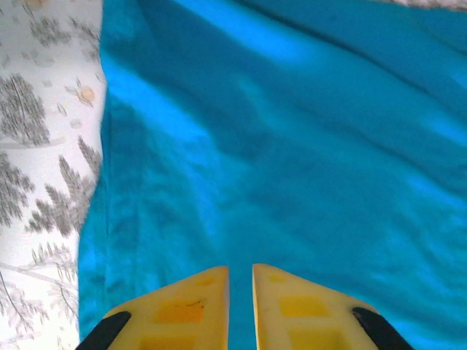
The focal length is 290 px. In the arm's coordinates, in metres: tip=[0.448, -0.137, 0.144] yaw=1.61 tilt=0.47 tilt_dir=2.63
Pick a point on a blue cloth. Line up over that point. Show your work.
Blue cloth: pixel (284, 134)
Spot straight below the gripper: (197, 213)
Error right in the image ≈ 0.069 m
Error up in the image ≈ 0.059 m
Image right, in the arm's axes = (cos(yaw), sin(yaw)) = (cos(1.61), sin(1.61)) = (-0.039, 0.999)
Image up, in the arm's axes = (-sin(yaw), cos(yaw)) = (-0.999, -0.039)
Move = error right × image right + error up × image up = 0.069 × (-0.039, 0.999) + 0.059 × (-0.999, -0.039) = (-0.062, 0.067) m
Goal = tip + move = (0.448, -0.137) + (-0.062, 0.067) = (0.386, -0.070) m
Length of the move = √((-0.062)² + 0.067²) = 0.091 m
Lined up already (within 0.02 m)? 0.091 ≥ 0.02, so no
